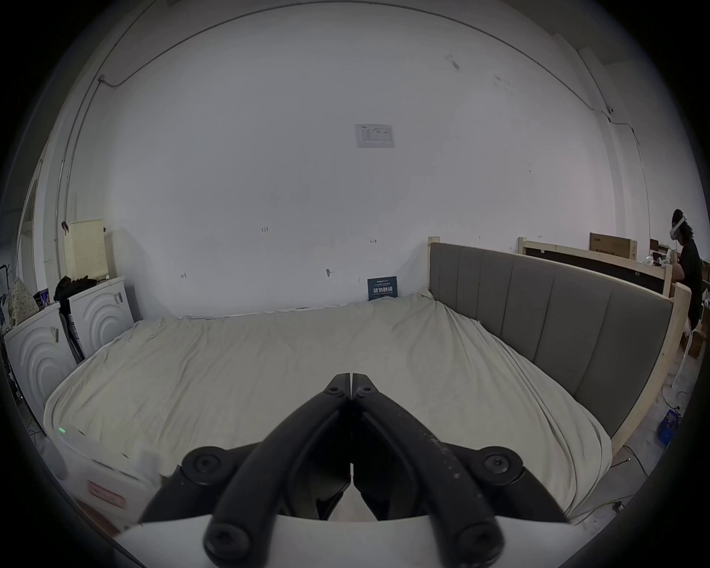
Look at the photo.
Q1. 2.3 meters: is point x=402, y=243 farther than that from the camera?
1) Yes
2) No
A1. 2

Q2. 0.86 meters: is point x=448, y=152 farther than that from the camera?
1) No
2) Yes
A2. 2

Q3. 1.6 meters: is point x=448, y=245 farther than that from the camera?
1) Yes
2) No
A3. 2

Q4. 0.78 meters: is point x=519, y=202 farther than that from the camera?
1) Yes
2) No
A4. 1

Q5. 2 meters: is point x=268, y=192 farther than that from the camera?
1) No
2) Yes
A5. 1

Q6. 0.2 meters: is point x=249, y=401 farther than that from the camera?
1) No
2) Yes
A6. 2

